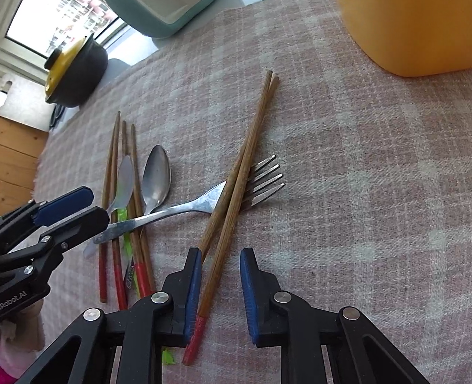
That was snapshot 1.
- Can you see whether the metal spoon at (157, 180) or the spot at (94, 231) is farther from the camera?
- The metal spoon at (157, 180) is further away.
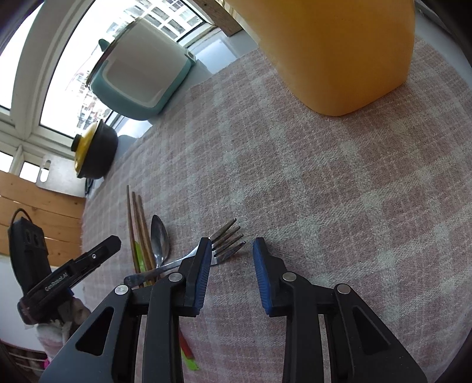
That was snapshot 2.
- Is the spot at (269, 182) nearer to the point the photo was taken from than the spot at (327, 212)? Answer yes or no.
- no
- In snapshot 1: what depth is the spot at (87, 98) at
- About 35.1 centimeters from the camera.
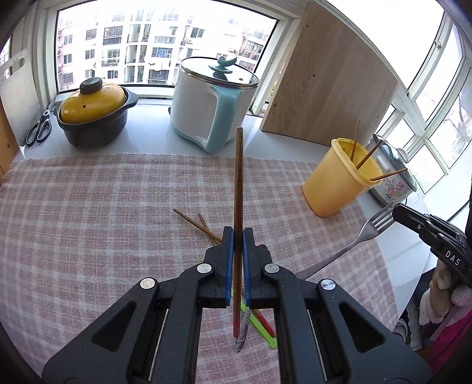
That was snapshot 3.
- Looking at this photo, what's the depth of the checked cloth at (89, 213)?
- That's 20.7 centimeters.
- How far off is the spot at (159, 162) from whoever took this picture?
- 30.9 centimeters.
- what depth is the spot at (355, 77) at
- Looks like 40.8 centimeters.
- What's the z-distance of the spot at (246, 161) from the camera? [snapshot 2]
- Its depth is about 15.0 centimeters.
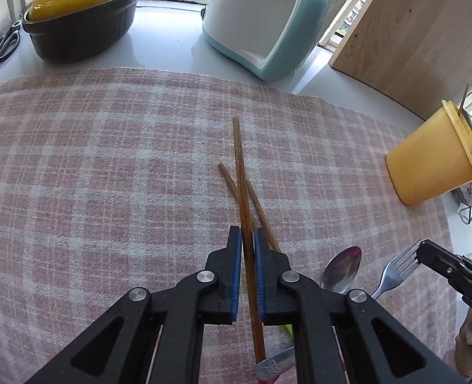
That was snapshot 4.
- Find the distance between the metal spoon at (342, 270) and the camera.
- Somewhere near 16.5 centimeters.
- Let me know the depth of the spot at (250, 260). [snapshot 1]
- Maybe 10.8 centimeters.
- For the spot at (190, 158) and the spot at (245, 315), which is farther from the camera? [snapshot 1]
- That would be the spot at (190, 158).
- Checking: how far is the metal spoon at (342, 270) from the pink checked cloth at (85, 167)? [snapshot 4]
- About 23.2 centimeters, straight-line.
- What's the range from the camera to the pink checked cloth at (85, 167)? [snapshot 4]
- It's roughly 14.8 centimeters from the lens.
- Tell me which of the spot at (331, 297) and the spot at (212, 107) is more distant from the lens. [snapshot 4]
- The spot at (212, 107) lies farther out.
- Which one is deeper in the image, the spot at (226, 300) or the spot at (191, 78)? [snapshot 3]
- That would be the spot at (191, 78).
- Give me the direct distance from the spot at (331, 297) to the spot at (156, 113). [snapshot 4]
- Close to 19.5 centimeters.
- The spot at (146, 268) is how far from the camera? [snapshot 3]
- That's 20.0 centimeters.
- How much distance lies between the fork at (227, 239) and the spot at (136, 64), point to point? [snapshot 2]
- My estimate is 27.7 centimeters.
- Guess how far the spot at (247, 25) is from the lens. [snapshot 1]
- The depth is 18.7 centimeters.
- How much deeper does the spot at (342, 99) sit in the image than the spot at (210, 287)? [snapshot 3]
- Roughly 39.6 centimeters farther from the camera.
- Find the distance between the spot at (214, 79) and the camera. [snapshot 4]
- Its depth is about 22.3 centimeters.
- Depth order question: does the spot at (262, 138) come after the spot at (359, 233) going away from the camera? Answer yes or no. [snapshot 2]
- yes
